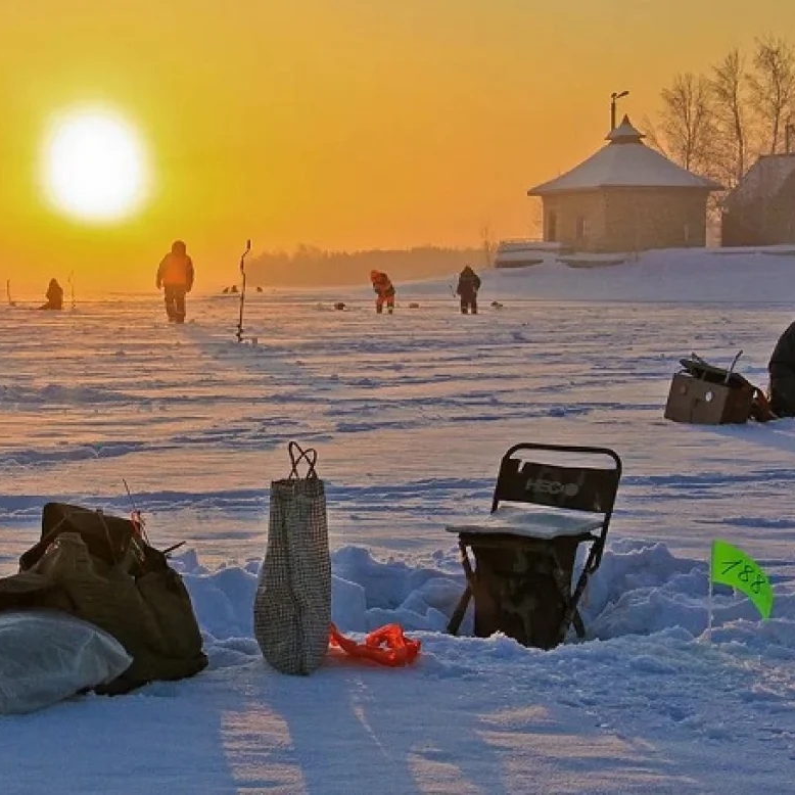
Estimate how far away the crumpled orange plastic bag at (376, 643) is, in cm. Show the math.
Edges: (329, 645), (421, 645)
Physical size ≈ 31.3 cm
Size in the image = 421 - 329 = 92 px
Focal length ≈ 1500 px
Distance = focal length * physical size / size in the image = 1500 * 31.3 / 92 = 510.3 cm
